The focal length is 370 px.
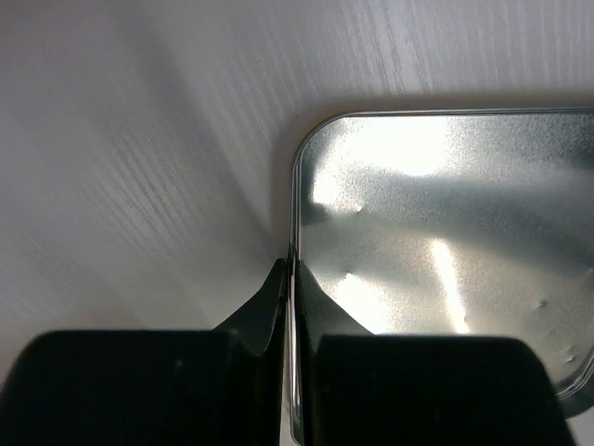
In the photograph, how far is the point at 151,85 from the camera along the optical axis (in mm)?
111

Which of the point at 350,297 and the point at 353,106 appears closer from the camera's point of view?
the point at 353,106

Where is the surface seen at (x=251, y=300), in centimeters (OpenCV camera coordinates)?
(-1.3, 2.1, 10.1)

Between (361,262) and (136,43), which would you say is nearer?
(136,43)

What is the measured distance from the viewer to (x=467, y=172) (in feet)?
0.442

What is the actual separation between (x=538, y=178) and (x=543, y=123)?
0.070 ft

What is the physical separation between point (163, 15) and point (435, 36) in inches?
3.24

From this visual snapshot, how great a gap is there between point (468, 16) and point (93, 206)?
0.454ft

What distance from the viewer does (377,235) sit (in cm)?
14.4

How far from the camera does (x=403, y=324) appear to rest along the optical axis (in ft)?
0.560

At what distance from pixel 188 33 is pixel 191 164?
0.132 feet

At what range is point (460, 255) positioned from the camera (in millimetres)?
153

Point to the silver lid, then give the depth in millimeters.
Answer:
(445, 242), 149 millimeters

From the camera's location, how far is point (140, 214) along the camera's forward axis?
0.130m

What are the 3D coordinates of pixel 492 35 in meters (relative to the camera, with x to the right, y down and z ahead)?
(0.062, -0.061, 0.116)

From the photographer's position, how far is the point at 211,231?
5.41 inches

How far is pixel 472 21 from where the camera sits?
113 millimetres

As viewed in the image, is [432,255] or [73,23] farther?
[432,255]
